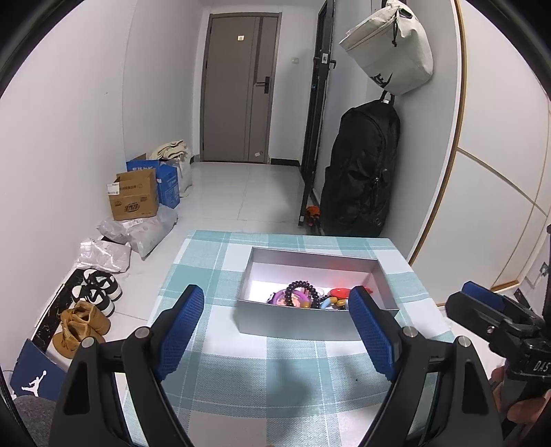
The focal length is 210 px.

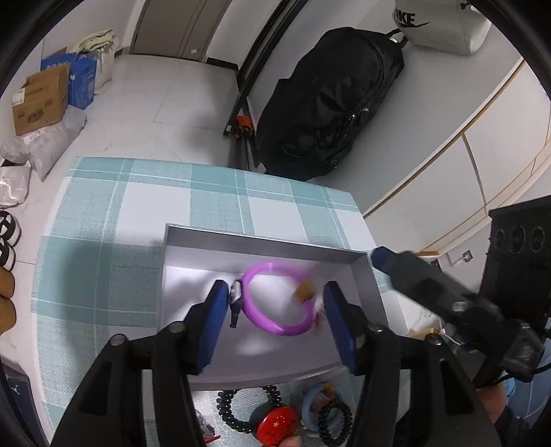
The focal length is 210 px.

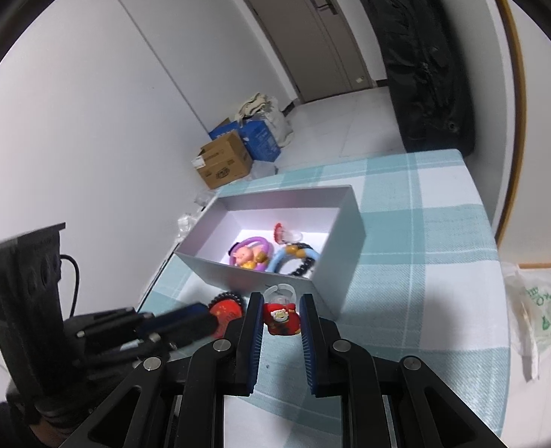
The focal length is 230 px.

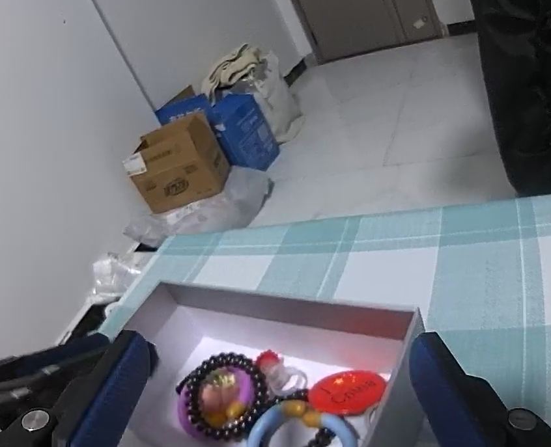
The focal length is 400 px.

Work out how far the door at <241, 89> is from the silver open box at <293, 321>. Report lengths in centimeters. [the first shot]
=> I get 250.4cm.
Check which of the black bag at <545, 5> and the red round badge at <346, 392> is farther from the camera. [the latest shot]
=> Farther: the black bag
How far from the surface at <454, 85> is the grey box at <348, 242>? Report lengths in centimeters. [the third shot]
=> approx 36.7cm
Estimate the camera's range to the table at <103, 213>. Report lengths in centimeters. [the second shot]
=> Its depth is about 15.2cm.
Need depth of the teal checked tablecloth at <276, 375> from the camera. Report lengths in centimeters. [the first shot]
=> Its depth is about 19.0cm.
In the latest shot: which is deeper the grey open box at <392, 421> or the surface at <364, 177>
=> It's the surface at <364, 177>.
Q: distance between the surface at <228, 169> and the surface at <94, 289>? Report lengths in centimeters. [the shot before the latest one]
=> Around 90.9cm, point to point.
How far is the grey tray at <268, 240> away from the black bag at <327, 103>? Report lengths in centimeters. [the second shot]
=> Roughly 34.6cm.
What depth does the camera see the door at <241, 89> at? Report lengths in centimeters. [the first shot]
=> 197.7cm.
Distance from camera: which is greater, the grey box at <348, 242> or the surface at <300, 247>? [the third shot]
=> I'd go with the surface at <300, 247>.
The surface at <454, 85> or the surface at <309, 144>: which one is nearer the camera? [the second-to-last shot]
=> It looks like the surface at <454, 85> is nearer.
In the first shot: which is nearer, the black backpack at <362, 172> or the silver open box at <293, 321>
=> Looks like the silver open box.
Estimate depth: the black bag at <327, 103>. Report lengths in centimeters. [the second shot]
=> Approximately 35.0cm.
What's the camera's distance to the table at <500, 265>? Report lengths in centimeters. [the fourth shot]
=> 23.1cm or so.
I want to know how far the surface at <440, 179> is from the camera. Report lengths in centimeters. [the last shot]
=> The depth is 104.6cm.
